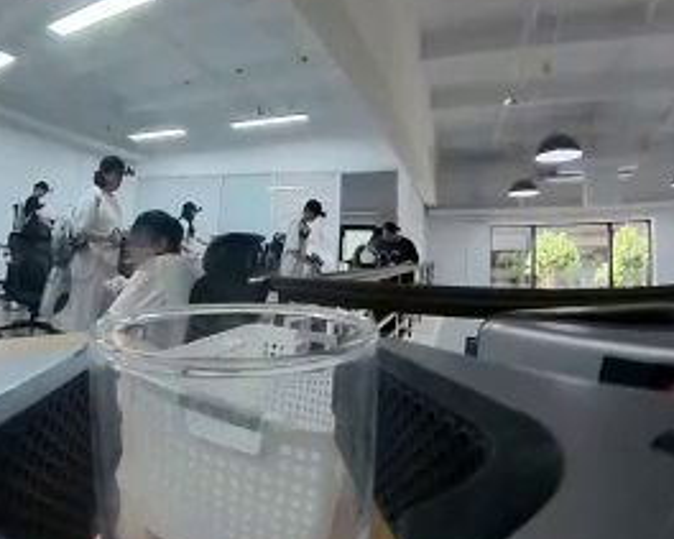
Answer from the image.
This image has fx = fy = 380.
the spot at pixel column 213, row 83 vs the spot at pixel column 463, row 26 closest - The spot at pixel column 463, row 26
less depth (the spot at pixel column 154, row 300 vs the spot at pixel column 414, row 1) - The spot at pixel column 154, row 300
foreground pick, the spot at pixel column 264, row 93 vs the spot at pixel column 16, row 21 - The spot at pixel column 16, row 21
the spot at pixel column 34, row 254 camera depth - 3.0 metres
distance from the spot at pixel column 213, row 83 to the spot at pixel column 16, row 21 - 3.0 metres
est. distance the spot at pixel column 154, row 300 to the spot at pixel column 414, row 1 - 4.0 metres
